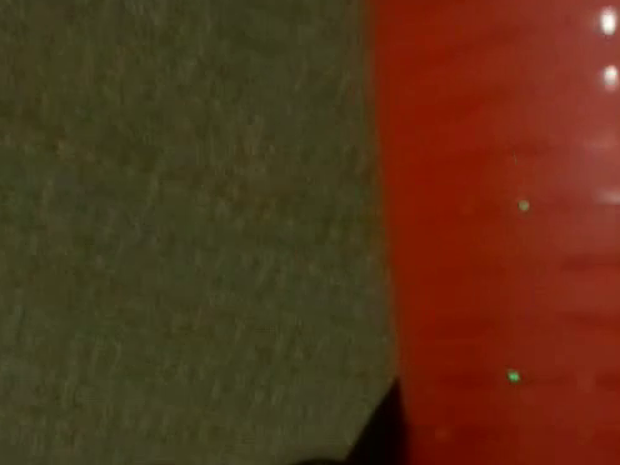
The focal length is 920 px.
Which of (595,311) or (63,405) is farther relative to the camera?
(63,405)

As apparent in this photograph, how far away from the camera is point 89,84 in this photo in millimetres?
281

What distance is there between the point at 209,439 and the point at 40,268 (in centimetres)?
9.1

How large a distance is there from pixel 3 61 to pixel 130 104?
36mm

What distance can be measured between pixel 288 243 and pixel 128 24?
8.4 centimetres

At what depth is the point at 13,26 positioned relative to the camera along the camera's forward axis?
27.2 cm

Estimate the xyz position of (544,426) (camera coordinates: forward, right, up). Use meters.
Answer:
(0.115, 0.030, -0.025)

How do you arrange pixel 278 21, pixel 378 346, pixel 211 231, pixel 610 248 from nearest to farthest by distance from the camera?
pixel 610 248 < pixel 278 21 < pixel 211 231 < pixel 378 346

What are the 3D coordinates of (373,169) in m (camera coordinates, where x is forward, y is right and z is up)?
(0.298, 0.021, 0.020)

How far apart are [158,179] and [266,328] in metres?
0.066

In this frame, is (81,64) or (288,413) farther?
(288,413)

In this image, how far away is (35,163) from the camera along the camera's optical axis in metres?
0.290

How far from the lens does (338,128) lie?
0.291m

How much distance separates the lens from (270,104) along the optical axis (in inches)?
11.29

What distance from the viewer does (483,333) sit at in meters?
0.120

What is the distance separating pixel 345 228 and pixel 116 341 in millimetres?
89

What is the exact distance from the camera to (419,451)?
131 millimetres

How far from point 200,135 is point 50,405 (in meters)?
0.117

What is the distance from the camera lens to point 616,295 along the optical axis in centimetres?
11.1

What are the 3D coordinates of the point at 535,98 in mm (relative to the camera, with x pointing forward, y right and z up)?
(113, 28, 17)

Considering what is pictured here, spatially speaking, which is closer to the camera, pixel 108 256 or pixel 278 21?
pixel 278 21

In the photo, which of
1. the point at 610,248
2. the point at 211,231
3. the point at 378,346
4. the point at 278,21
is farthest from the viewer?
the point at 378,346

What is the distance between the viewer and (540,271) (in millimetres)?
115
